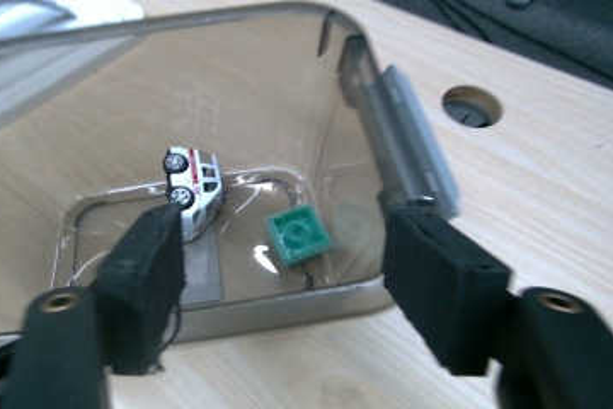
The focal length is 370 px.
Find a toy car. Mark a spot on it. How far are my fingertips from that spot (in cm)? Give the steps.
Where the fingertips would meet: at (282, 226), depth: about 11.2 cm
Toy car: at (196, 190), depth: about 24.6 cm
Ahead = object depth - fingertip depth = 24.6 - 11.2 = 13.4 cm
Right of the fingertips: about -4.6 cm
Down from the fingertips: about -1.6 cm
Straight-line distance = sqrt(ahead^2 + right^2 + down^2) = sqrt(13.4^2 + (-4.6)^2 + (-1.6)^2) = 14.3 cm
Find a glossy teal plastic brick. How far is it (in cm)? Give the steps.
Pixel: (295, 225)
Opposite edges: (287, 210), (309, 258)
Size in the image = sqrt((309 - 287)^2 + (258 - 210)^2) = 53 px
Actual size: about 3.5 cm
Distance from the camera = focal length * actual size / size in the image = 370 * 3.5 / 53 = 24.4 cm
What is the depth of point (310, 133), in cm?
25.4
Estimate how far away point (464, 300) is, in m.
0.07
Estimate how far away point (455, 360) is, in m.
0.07
